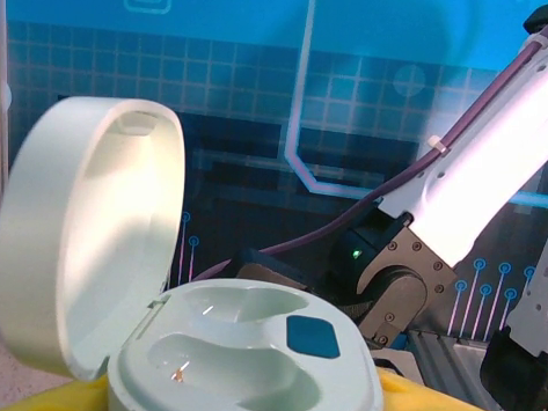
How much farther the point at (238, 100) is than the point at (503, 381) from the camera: 29.9 cm.
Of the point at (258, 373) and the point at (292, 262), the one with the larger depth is the point at (292, 262).
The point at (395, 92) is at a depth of 67.0 cm.
